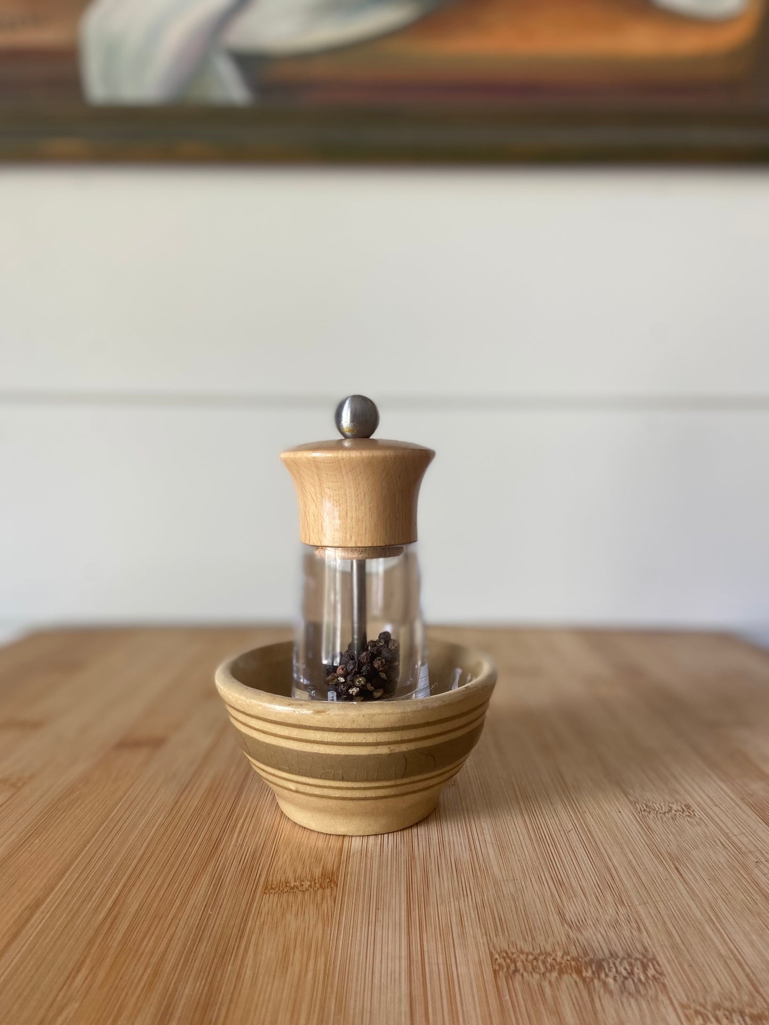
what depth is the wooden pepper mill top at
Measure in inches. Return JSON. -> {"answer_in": 13.2}
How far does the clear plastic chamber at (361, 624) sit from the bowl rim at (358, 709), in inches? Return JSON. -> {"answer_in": 2.7}
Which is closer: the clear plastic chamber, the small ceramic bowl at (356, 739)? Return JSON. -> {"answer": "small ceramic bowl"}
